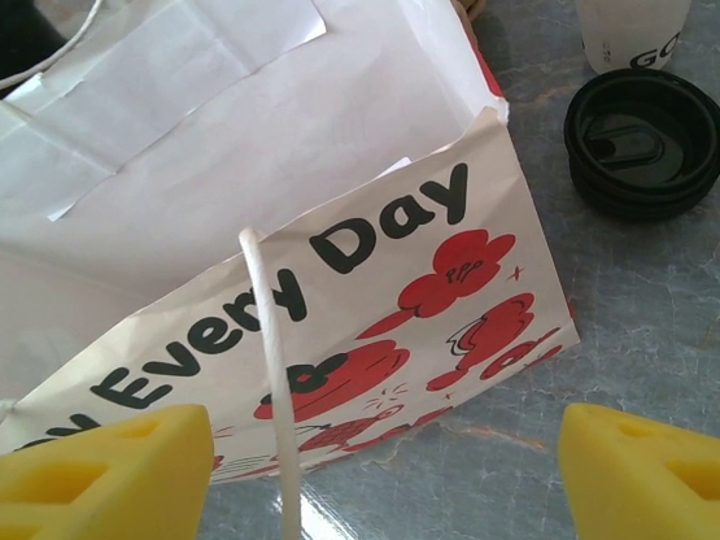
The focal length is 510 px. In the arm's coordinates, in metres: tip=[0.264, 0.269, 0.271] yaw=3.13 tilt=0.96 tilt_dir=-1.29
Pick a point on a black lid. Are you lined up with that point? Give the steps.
Black lid: pixel (646, 136)
Spot straight below the gripper: (544, 462)
Offset right in the picture ≈ 0.091 m
Offset up in the picture ≈ 0.182 m
Picture right, in the arm's axes = (cos(yaw), sin(yaw)) = (cos(3.13), sin(3.13)) = (-1.000, 0.012)
Picture up, in the arm's axes = (-sin(yaw), cos(yaw)) = (-0.012, -1.000)
Move = offset right * picture right + offset up * picture up = 0.091 * (-1.000, 0.012) + 0.182 * (-0.012, -1.000) = (-0.093, -0.181) m
New position = tip + move = (0.264, 0.269) + (-0.093, -0.181) = (0.171, 0.088) m
Length of the move = sqrt((-0.093)^2 + (-0.181)^2) = 0.203 m
Lined up (within 0.02 m)? 0.203 >= 0.02, so no
